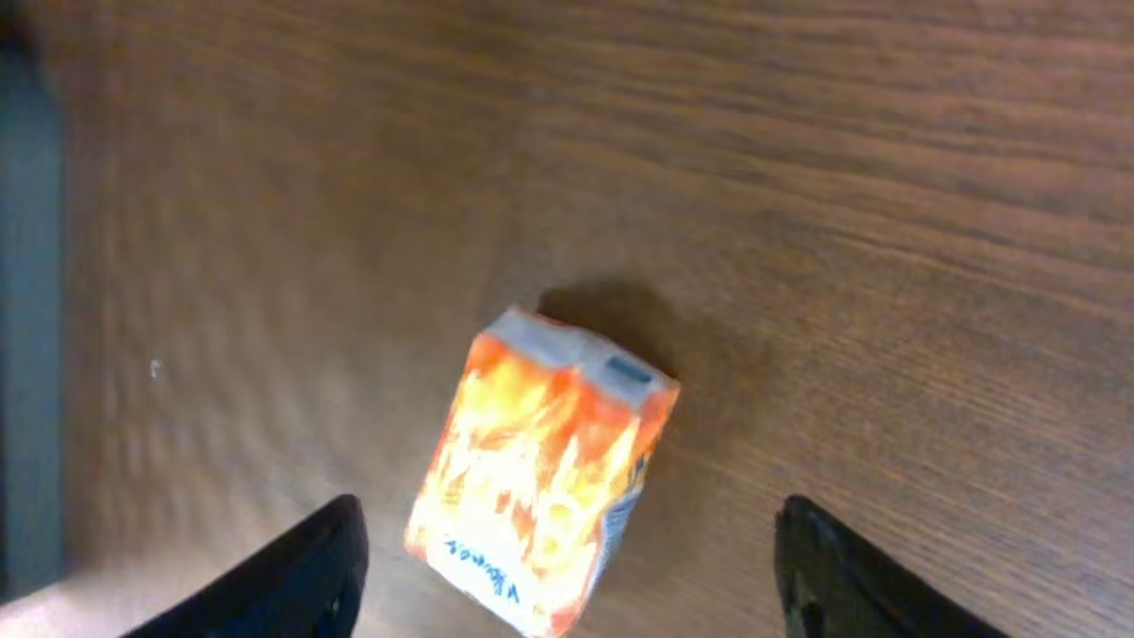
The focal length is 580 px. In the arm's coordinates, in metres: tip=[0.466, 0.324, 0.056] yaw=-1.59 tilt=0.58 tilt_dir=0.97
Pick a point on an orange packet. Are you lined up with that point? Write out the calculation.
Orange packet: pixel (560, 408)
Going straight down, the gripper lands at: (658, 442)
Error right in the image ≈ -0.022 m
Error up in the image ≈ 0.008 m
Image right, in the arm's axes = (cos(yaw), sin(yaw)) = (cos(-1.59), sin(-1.59)) = (-0.019, -1.000)
Image up, in the arm's axes = (-sin(yaw), cos(yaw)) = (1.000, -0.019)
Move = error right * image right + error up * image up = -0.022 * (-0.019, -1.000) + 0.008 * (1.000, -0.019) = (0.008, 0.022) m
Goal = tip + move = (0.466, 0.324) + (0.008, 0.022) = (0.474, 0.346) m
Distance to move = sqrt(0.008^2 + 0.022^2) = 0.023 m
Lined up (within 0.02 m)? 0.023 >= 0.02, so no
